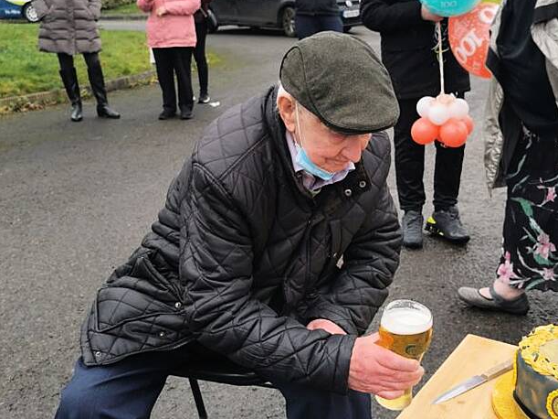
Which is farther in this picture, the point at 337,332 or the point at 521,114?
the point at 521,114

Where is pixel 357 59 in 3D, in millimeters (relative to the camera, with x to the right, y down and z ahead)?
(183, -347, 1651)

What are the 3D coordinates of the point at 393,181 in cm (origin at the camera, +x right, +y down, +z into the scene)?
(85, -21, 525)

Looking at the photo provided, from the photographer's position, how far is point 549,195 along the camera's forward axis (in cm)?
281

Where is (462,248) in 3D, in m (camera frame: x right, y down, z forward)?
(1.06, 0.22, 4.08)

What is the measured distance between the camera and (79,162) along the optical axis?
614cm

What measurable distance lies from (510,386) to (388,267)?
0.50m

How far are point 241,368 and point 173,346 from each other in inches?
9.0

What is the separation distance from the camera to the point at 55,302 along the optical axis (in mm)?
3605

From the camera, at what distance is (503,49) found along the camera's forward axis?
2.81 metres

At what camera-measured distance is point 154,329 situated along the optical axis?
193cm

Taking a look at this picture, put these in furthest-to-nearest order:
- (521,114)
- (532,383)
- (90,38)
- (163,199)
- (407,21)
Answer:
(90,38) → (163,199) → (407,21) → (521,114) → (532,383)

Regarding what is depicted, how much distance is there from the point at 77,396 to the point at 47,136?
5.65m

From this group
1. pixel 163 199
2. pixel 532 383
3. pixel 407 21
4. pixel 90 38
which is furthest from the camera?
pixel 90 38

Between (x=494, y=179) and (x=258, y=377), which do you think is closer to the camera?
(x=258, y=377)

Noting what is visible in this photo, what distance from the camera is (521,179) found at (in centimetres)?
292

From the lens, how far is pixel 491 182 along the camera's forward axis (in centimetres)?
312

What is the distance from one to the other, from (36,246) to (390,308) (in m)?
3.01

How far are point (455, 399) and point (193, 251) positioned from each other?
2.54ft

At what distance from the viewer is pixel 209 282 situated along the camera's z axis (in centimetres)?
180

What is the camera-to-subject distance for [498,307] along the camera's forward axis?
333 centimetres

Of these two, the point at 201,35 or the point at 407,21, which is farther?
the point at 201,35

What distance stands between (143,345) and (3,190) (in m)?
3.93
